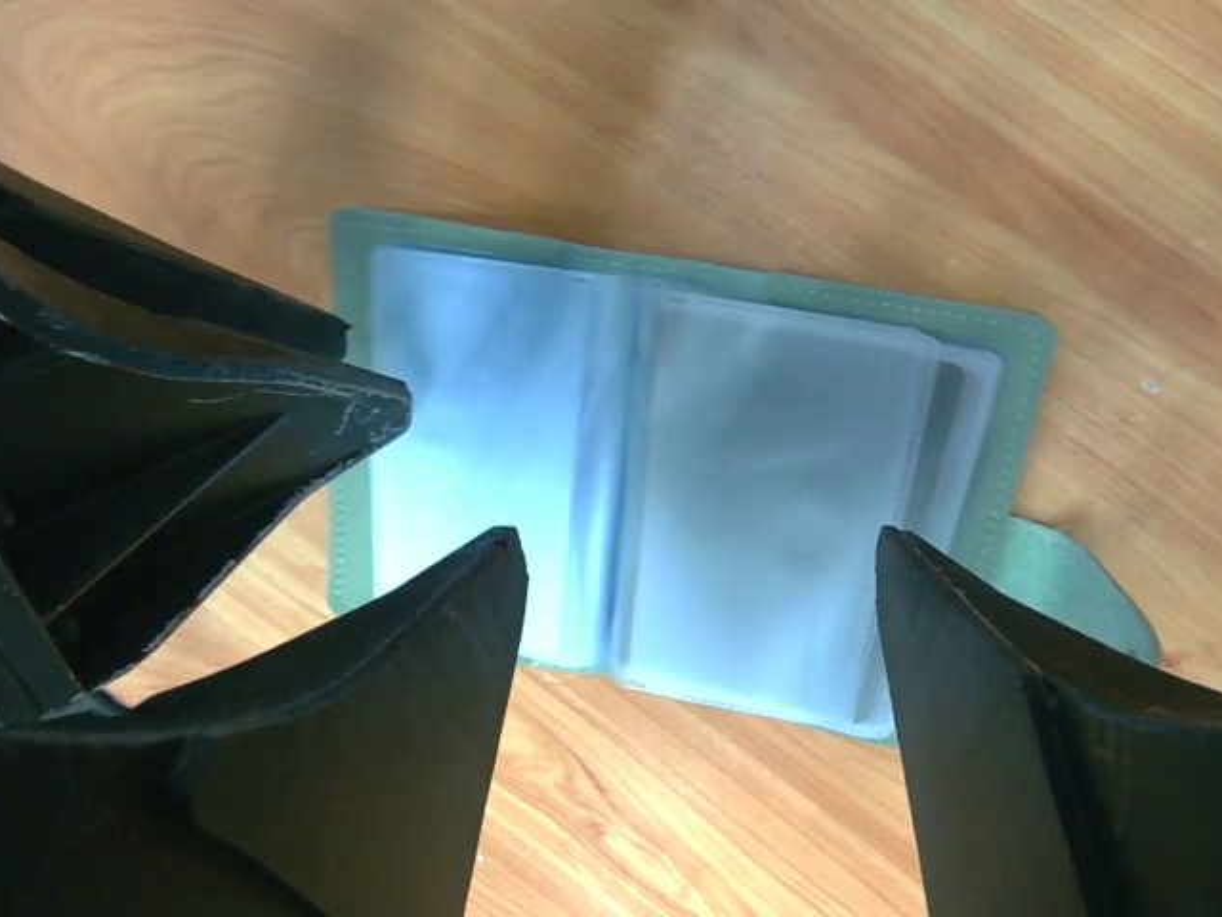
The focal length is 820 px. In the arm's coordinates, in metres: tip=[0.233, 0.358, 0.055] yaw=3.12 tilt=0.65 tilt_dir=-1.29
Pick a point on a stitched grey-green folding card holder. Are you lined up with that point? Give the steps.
Stitched grey-green folding card holder: pixel (715, 319)
Going straight down, the gripper lands at: (706, 497)
Gap right in the picture ≈ 0.002 m
Gap up in the picture ≈ 0.039 m
Picture right, in the arm's axes = (cos(yaw), sin(yaw)) = (cos(3.12), sin(3.12)) = (-1.000, 0.022)
Picture up, in the arm's axes = (-sin(yaw), cos(yaw)) = (-0.022, -1.000)
Move = gap right · picture right + gap up · picture up = 0.002 · (-1.000, 0.022) + 0.039 · (-0.022, -1.000) = (-0.003, -0.039) m
New position = tip + move = (0.233, 0.358) + (-0.003, -0.039) = (0.230, 0.319) m
Distance to move = √((-0.003)² + (-0.039)²) = 0.039 m
Lined up (within 0.02 m)? 0.039 ≥ 0.02, so no
